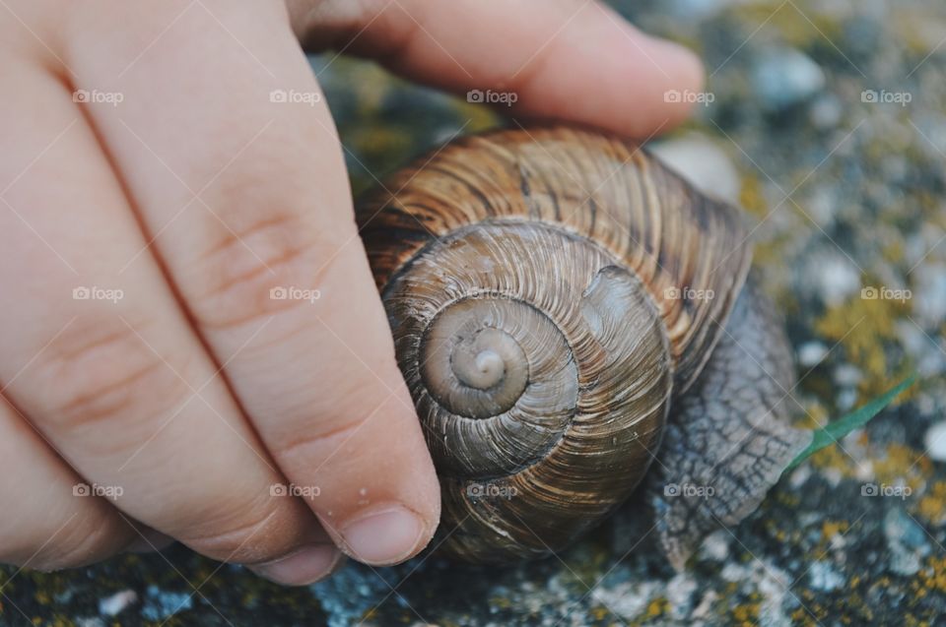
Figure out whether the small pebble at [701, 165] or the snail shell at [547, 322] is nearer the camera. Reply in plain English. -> Between the snail shell at [547, 322] and the small pebble at [701, 165], the one that comes first in depth is the snail shell.
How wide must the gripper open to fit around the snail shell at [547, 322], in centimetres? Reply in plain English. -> The snail shell at [547, 322] measures 3.5 cm across.
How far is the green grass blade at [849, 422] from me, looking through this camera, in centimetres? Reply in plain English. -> The green grass blade at [849, 422] sits 12.0 cm from the camera.
